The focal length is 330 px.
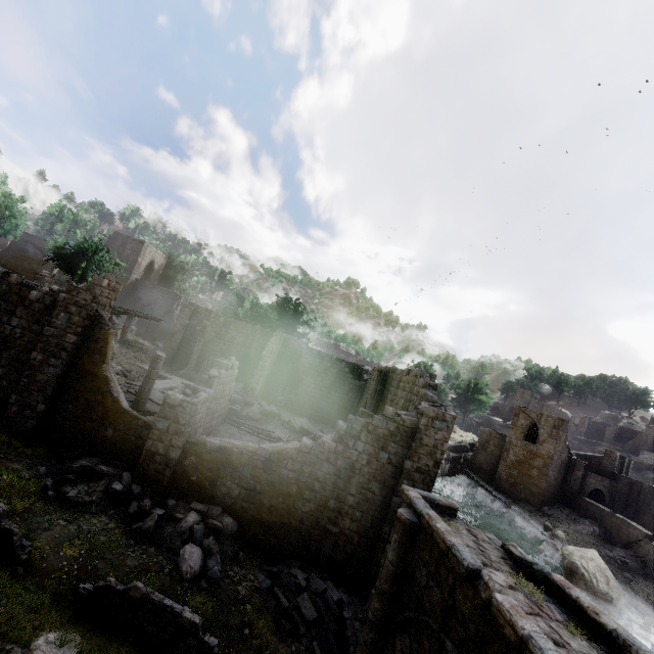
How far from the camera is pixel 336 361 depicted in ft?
108

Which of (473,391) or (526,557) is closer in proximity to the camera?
(526,557)

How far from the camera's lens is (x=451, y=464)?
50.6m

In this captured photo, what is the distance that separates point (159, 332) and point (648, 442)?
9045 centimetres

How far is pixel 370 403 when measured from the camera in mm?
22812

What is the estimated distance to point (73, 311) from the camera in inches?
520

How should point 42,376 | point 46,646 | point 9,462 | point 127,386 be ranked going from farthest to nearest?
point 127,386 > point 42,376 > point 9,462 > point 46,646

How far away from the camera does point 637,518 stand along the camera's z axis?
39938mm

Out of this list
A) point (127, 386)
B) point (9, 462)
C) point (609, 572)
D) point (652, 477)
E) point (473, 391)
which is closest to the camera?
point (9, 462)

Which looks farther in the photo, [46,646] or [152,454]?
[152,454]

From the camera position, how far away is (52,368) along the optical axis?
12898 millimetres

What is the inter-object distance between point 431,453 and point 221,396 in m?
10.8

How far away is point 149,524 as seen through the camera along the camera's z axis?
10.7 metres

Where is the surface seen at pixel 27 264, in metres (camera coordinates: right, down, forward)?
(-35.97, -7.54, 39.22)

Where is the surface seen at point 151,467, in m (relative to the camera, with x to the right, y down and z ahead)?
(-6.71, 5.38, 12.52)

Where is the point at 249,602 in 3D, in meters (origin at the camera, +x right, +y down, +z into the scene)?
(-2.34, 8.36, 9.92)

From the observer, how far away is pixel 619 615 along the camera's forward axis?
78.0 ft

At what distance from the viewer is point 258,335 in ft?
109

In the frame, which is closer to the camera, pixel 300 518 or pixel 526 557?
pixel 526 557

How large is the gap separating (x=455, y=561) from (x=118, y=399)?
13.0 meters

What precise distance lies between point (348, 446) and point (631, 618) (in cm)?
2960

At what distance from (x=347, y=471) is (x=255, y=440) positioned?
26.0 ft

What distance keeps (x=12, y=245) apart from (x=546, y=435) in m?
69.9
